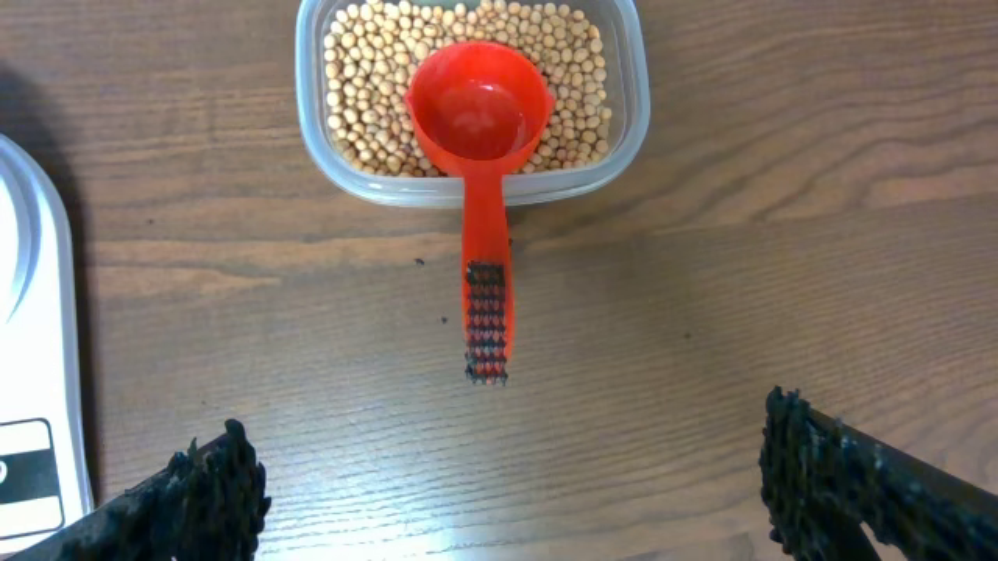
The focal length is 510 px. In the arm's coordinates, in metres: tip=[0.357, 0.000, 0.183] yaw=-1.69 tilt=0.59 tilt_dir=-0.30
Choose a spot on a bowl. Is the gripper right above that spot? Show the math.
Bowl: at (538, 187)
Spot straight below the gripper: (454, 392)
Offset right in the image ≈ 0.033 m
Offset up in the image ≈ 0.095 m
Image right, in the arm's axes = (cos(yaw), sin(yaw)) = (cos(-1.69), sin(-1.69)) = (-0.119, -0.993)
Image up, in the arm's axes = (-sin(yaw), cos(yaw)) = (0.993, -0.119)
Move = offset right × image right + offset up × image up = 0.033 × (-0.119, -0.993) + 0.095 × (0.993, -0.119) = (0.090, -0.044) m
New position = tip + move = (0.357, 0.000) + (0.090, -0.044) = (0.447, -0.044) m
Distance to move = √(0.090² + (-0.044)²) = 0.100 m
Lined up (within 0.02 m)? 0.100 ≥ 0.02, so no
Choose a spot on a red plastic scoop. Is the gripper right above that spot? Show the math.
Red plastic scoop: at (479, 100)
Spot straight below the gripper: (454, 392)
Offset right in the image ≈ 0.006 m
Offset up in the image ≈ 0.140 m
Image right, in the arm's axes = (cos(yaw), sin(yaw)) = (cos(-1.69), sin(-1.69)) = (-0.119, -0.993)
Image up, in the arm's axes = (-sin(yaw), cos(yaw)) = (0.993, -0.119)
Move = offset right × image right + offset up × image up = 0.006 × (-0.119, -0.993) + 0.140 × (0.993, -0.119) = (0.138, -0.023) m
New position = tip + move = (0.357, 0.000) + (0.138, -0.023) = (0.495, -0.023) m
Distance to move = √(0.138² + (-0.023)²) = 0.140 m
Lined up (within 0.02 m)? 0.140 ≥ 0.02, so no
